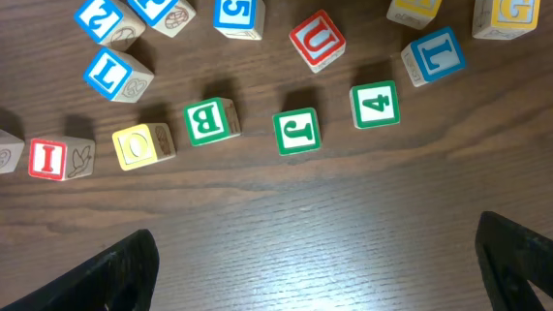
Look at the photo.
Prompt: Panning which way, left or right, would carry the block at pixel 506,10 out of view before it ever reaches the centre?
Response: Left

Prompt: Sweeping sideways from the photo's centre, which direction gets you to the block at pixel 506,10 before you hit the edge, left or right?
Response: Right

